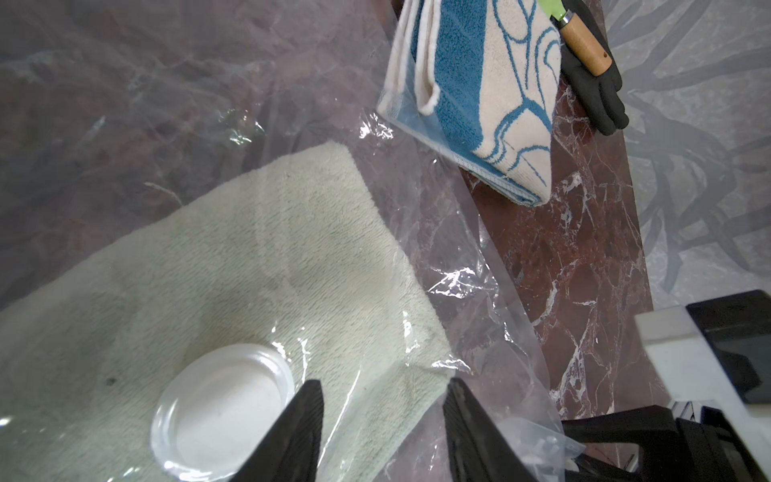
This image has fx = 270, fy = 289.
- forward gap from the fingertips along the approach axis to the pale green towel near x=250, y=259: 7 cm.
- the pale green towel near x=250, y=259 offset left or right of the gripper: Left 8 cm.
